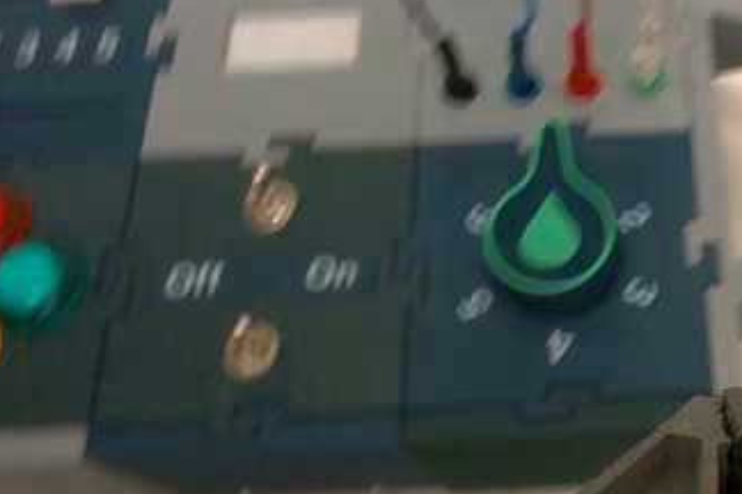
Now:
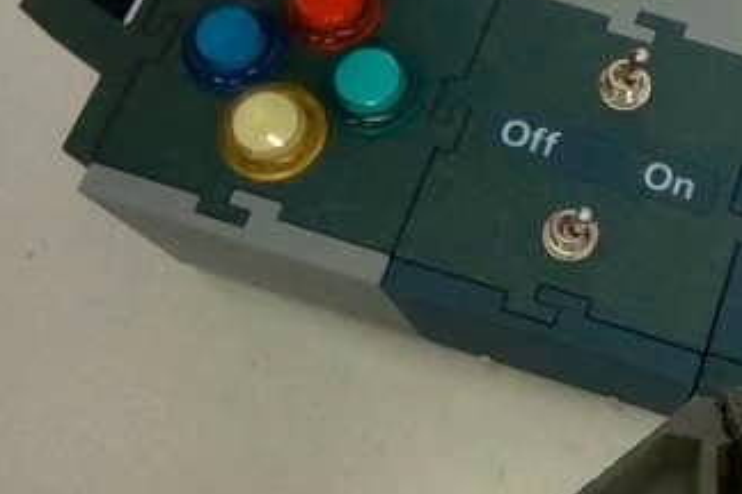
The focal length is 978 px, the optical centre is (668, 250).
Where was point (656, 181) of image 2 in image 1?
[319, 278]
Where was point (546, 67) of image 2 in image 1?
[193, 212]
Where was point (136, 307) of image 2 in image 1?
out of view
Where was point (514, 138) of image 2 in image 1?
[179, 284]
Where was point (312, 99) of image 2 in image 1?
out of view
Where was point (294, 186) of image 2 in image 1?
out of view
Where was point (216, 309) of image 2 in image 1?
out of view
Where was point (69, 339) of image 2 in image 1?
out of view
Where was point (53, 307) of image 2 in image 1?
out of view
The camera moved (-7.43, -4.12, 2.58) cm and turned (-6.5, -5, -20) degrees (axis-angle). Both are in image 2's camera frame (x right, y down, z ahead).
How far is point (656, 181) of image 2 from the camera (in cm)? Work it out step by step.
In image 1: (319, 278)
Lens distortion: small
Without the rotation = (319, 278) rotated by (6.5, 5, 20) degrees = (438, 65)
Parallax in x = 438 - 656 = -218 px
Pixels from centre = 438 - 668 = -230 px
Depth = (focal length * move right - pixels from centre * move ahead) / parallax = (978 * (-7.43) - (-230) * 2.58) / (-218) = (-7266.54 - (-593.4)) / (-218) = -6673.14 / (-218) = 30.6 cm
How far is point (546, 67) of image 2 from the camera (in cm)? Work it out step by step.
In image 1: (193, 212)
Lens distortion: small
Without the rotation = (193, 212) rotated by (6.5, 5, 20) degrees = (344, -38)
Parallax in x = 344 - 546 = -202 px
Pixels from centre = 344 - 668 = -324 px
Depth = (focal length * move right - pixels from centre * move ahead) / parallax = (978 * (-7.43) - (-324) * 2.58) / (-202) = (-7266.54 - (-835.92)) / (-202) = -6430.62 / (-202) = 31.8 cm
